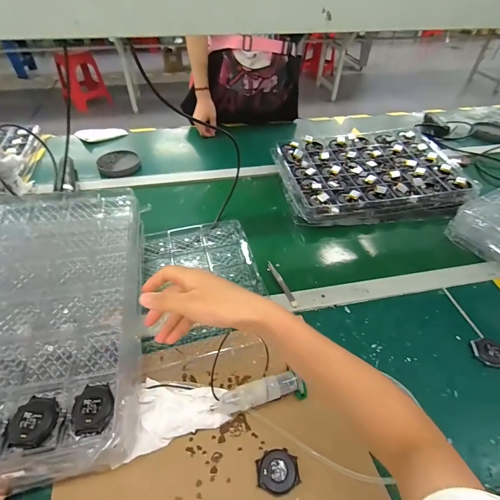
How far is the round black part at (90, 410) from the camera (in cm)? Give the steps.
Edge pixels: (92, 385), (92, 434)
Actual span across the line of sight ≈ 5.6 cm
Span in pixels = 434 - 385 = 49 px
Focal length ≈ 310 px
Distance from the camera = focal length * actual span / span in pixels = 310 * 5.6 / 49 = 35.4 cm
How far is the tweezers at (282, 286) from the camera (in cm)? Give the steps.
Edge pixels: (268, 261), (296, 308)
Actual span across the line of sight ≈ 10.2 cm
Span in pixels = sqrt((296 - 268)^2 + (308 - 261)^2) = 55 px
Distance from the camera = focal length * actual span / span in pixels = 310 * 10.2 / 55 = 57.5 cm
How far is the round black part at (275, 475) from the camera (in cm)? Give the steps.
Edge pixels: (278, 448), (278, 496)
Actual span across the line of sight ≈ 5.6 cm
Span in pixels = 496 - 448 = 48 px
Distance from the camera = focal length * actual span / span in pixels = 310 * 5.6 / 48 = 36.2 cm
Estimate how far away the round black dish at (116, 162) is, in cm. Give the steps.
Edge pixels: (97, 167), (140, 160)
Actual span across the line of sight ≈ 12.2 cm
Span in pixels = sqrt((140 - 97)^2 + (167 - 160)^2) = 44 px
Distance from the camera = focal length * actual span / span in pixels = 310 * 12.2 / 44 = 86.0 cm
